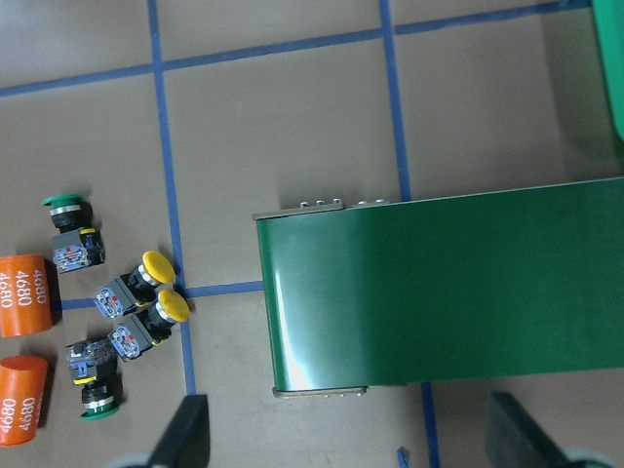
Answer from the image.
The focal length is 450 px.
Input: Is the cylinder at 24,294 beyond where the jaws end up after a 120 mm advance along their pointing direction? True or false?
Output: true
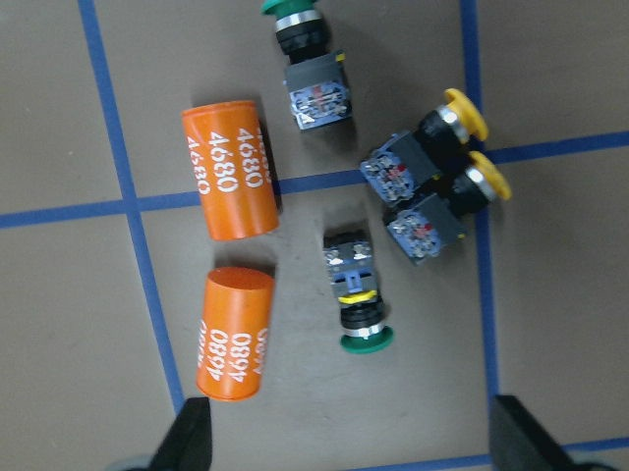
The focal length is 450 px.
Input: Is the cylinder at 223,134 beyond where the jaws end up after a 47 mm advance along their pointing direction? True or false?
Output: true
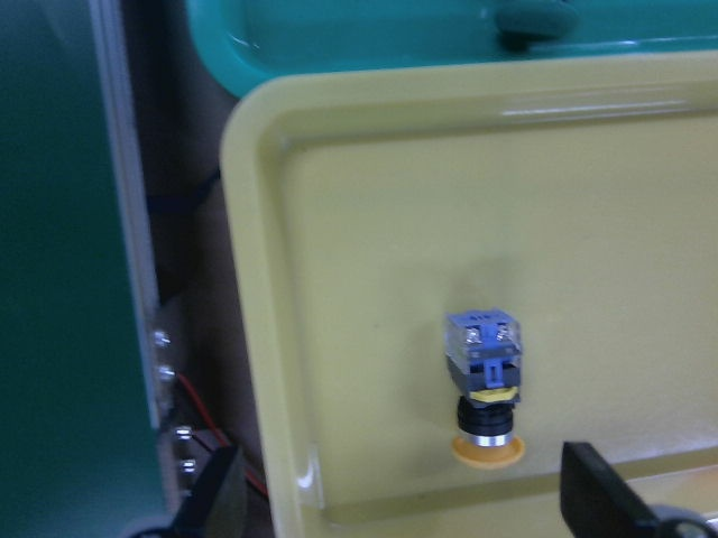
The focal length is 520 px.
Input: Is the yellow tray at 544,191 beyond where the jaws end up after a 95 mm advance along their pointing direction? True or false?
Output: true
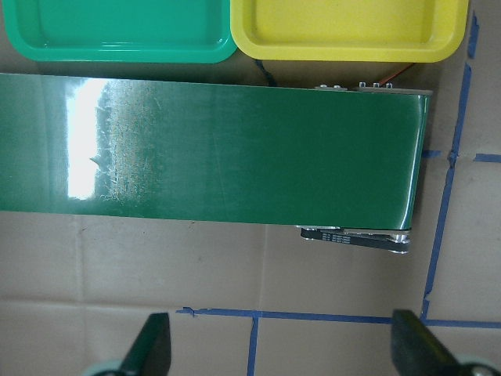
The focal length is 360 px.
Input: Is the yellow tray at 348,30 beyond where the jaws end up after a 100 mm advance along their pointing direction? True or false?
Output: true
